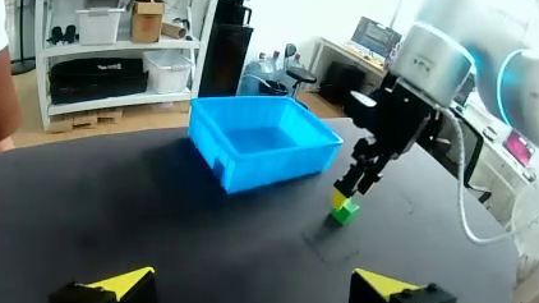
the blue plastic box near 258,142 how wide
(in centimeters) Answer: It's about 25.6 cm across.
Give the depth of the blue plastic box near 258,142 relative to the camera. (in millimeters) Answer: The camera is 508 mm from the blue plastic box near 258,142.
